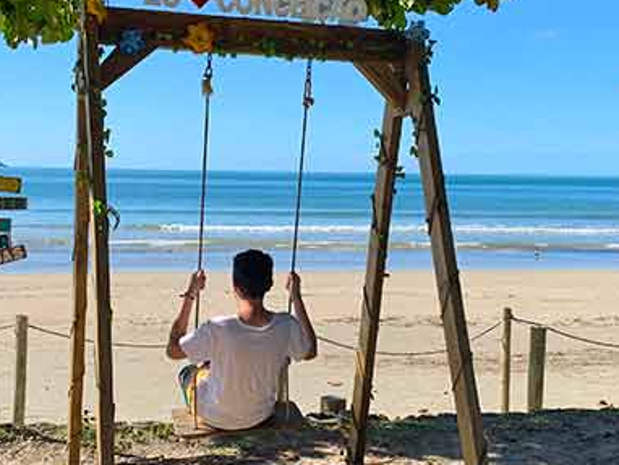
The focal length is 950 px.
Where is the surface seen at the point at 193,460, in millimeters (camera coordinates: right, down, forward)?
(-758, 1496, 6171)

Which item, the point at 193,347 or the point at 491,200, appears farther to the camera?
the point at 491,200

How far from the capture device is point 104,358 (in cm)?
363

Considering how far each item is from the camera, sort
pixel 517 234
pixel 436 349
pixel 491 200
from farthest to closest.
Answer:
pixel 491 200 > pixel 517 234 > pixel 436 349

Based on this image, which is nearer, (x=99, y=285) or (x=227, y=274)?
(x=99, y=285)

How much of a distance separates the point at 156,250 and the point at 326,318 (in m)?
13.3

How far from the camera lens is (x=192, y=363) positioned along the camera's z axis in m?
5.71

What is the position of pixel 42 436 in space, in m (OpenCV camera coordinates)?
(-1.84, 1.41, 6.49)

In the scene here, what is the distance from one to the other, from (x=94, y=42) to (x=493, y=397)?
7.08m

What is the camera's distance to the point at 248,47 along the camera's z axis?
14.7ft

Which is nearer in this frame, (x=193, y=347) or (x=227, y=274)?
(x=193, y=347)

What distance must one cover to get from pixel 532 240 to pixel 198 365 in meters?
31.2

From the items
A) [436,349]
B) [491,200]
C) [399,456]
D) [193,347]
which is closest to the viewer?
[193,347]

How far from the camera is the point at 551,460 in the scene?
6207 millimetres

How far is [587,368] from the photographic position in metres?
11.6

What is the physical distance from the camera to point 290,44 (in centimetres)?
449

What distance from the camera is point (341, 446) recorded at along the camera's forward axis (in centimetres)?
649

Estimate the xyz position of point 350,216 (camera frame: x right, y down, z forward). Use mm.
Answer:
(2057, -795, 47186)

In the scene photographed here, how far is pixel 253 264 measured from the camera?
5.19 metres

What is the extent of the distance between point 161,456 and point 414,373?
16.9 feet

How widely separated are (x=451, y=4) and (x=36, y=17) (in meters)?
2.50

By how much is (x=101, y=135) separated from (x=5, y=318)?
12003mm

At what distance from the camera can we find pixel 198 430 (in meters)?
5.27
